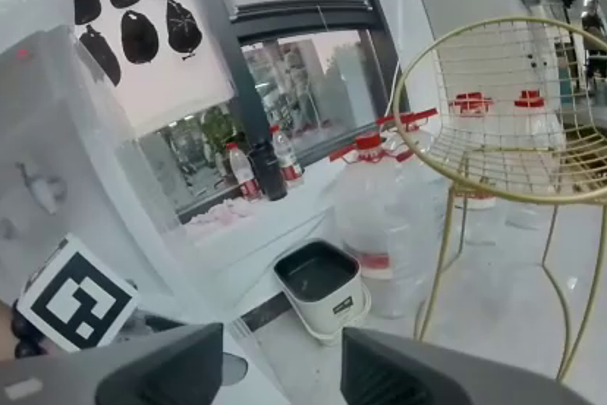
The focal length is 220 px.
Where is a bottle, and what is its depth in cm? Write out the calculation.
Location: (293, 175)
Endpoints: (276, 124), (297, 186)
Size in pixels = sqrt((297 - 276)^2 + (186 - 124)^2) = 65 px
Real size: about 22.5 cm
Distance from the camera = focal length * real size / size in pixels = 220 * 22.5 / 65 = 76.2 cm
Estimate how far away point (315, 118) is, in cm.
108.2
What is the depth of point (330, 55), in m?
1.02
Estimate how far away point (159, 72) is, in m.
0.70
